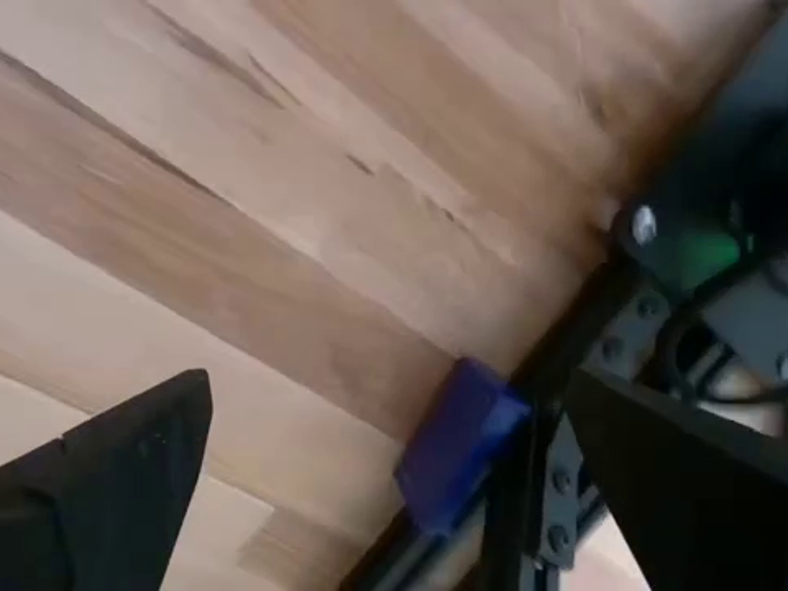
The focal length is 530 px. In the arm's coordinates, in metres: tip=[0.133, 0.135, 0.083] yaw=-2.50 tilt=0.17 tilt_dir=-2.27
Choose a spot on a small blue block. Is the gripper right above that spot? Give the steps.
Small blue block: at (480, 411)
Spot straight below the gripper: (337, 267)
Gap right in the picture ≈ 0.051 m
Gap up in the picture ≈ -0.053 m
Picture right, in the arm's axes = (cos(yaw), sin(yaw)) = (cos(-2.50), sin(-2.50)) = (-0.801, -0.598)
Picture up, in the arm's axes = (-sin(yaw), cos(yaw)) = (0.598, -0.801)
Move = gap right × picture right + gap up × picture up = 0.051 × (-0.801, -0.598) + (-0.053) × (0.598, -0.801) = (-0.073, 0.012) m
Target = tip + move = (0.133, 0.135) + (-0.073, 0.012) = (0.060, 0.147) m
Length of the move = √((-0.073)² + 0.012²) = 0.074 m
Lined up (within 0.02 m)? 0.074 ≥ 0.02, so no
